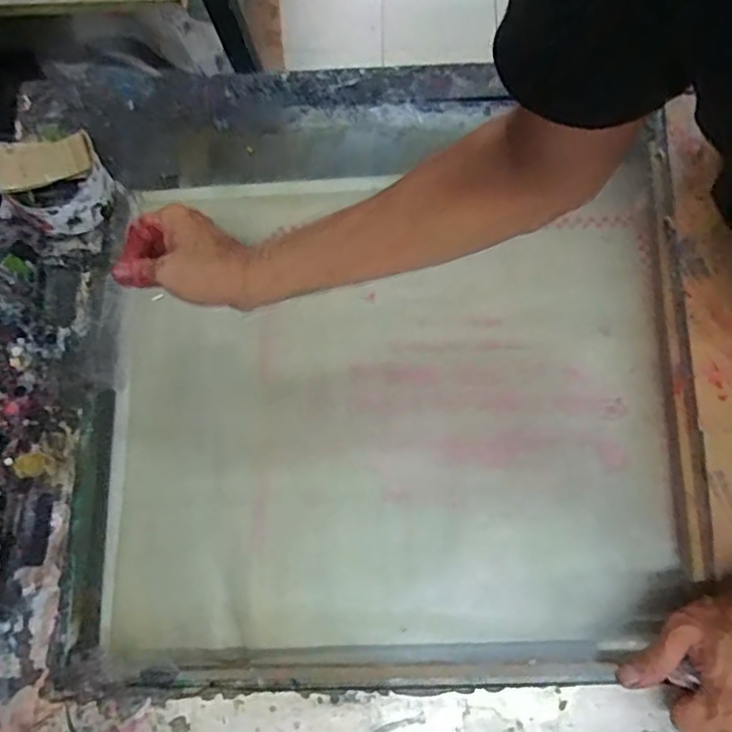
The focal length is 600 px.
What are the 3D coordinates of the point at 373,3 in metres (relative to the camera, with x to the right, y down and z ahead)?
(0.027, -0.987, 1.659)

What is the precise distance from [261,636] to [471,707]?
183mm

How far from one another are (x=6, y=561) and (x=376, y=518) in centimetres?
30.4

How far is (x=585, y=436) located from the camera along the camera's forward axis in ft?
1.681

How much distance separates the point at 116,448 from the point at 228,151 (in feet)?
0.992

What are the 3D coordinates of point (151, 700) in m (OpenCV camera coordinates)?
(-0.166, 0.262, 0.474)

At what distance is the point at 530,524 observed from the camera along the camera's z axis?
1.678 feet

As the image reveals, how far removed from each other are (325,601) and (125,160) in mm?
460

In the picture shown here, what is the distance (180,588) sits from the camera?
1.746ft

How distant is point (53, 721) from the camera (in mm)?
477

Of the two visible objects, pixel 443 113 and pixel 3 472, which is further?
pixel 443 113

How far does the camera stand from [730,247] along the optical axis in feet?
1.690

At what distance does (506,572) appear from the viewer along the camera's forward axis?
50.3cm

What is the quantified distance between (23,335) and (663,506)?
0.583 meters

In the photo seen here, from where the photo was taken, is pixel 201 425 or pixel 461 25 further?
pixel 461 25

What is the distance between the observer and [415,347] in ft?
1.766

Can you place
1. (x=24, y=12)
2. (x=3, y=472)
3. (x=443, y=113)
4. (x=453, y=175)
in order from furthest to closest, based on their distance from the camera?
(x=24, y=12)
(x=443, y=113)
(x=3, y=472)
(x=453, y=175)

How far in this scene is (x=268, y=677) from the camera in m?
0.473

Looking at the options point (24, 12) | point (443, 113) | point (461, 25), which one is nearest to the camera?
point (443, 113)

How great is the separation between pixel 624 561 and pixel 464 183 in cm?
33.9

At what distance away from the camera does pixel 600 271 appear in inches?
21.54

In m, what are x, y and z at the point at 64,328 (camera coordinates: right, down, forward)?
(-0.268, -0.033, 0.563)

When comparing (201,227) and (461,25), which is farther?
(461,25)
